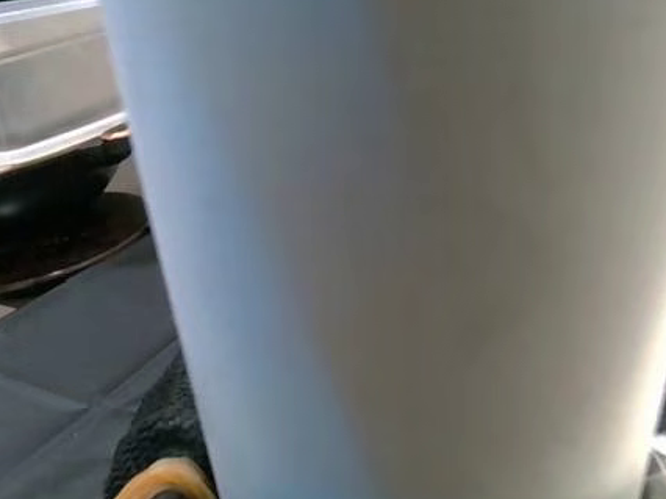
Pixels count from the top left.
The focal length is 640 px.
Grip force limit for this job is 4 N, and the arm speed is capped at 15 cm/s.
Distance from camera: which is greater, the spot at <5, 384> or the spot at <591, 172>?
The spot at <5, 384>
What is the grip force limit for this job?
The grip force limit is 4 N.
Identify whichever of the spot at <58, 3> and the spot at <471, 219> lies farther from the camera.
The spot at <58, 3>
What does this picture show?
A large, smooth, silvery-grey surface fills most of the view, with some dark items and a clear container partly visible on the left.
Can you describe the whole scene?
A smooth, plain grey object, bluish on its left side, is very close to the camera and blocks most of the view. To its left are a clear container, dark rounded items and a creased dark grey surface. At the bottom left there is a rough black object with a tan, ring-like piece in front of it.
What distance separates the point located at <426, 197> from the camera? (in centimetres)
5.2 cm
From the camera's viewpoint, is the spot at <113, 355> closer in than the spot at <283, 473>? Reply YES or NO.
NO
